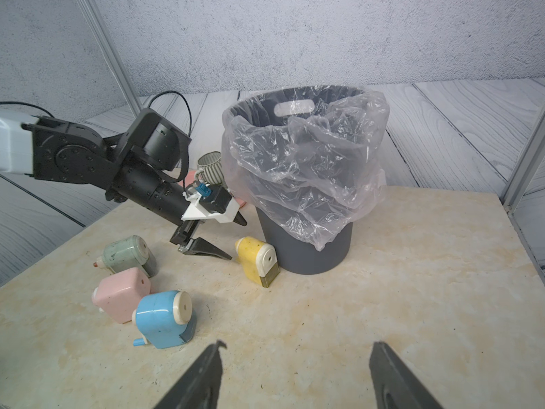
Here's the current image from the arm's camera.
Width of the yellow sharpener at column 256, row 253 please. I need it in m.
Roughly 0.067m.

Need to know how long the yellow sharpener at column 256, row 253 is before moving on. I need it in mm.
Roughly 94mm.

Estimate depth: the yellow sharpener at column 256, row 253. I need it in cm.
Roughly 40.5cm.

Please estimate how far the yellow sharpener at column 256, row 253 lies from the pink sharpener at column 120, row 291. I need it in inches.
Roughly 9.1in.

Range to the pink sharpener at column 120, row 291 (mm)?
Roughly 382mm.

